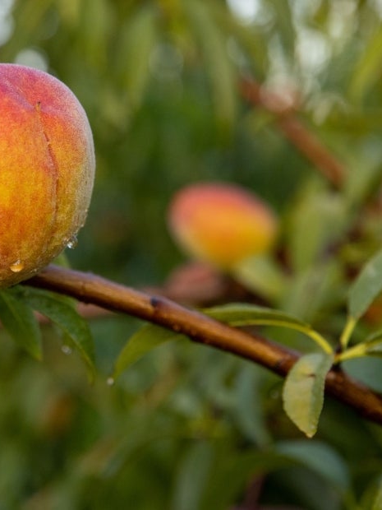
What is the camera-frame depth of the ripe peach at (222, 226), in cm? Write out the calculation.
Opposite edges: (168, 225), (278, 225)
Actual size across the view ≈ 9.2 cm
Size in pixels = 278 − 168 = 110 px
Focal length ≈ 1910 px
Depth = focal length × actual size ÷ size in pixels = 1910 × 9.2 ÷ 110 = 159.7 cm
